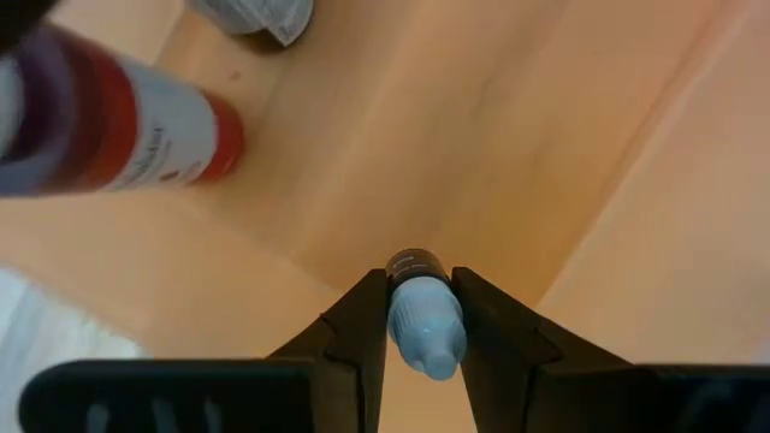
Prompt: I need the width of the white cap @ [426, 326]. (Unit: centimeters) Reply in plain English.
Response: The estimated width of the white cap @ [426, 326] is 1.6 centimeters.

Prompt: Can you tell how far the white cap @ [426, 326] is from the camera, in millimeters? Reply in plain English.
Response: The white cap @ [426, 326] has a depth from the camera of 80 millimeters.

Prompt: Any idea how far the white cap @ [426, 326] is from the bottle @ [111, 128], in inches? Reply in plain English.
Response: Taking depth into account, the white cap @ [426, 326] and the bottle @ [111, 128] are 3.0 inches apart.

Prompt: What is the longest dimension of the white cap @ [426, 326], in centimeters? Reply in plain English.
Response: Tip to tip, the white cap @ [426, 326] measures about 2.3 centimeters.

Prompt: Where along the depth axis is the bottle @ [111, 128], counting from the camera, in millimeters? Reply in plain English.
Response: From the lens, the bottle @ [111, 128] is about 77 millimeters away.

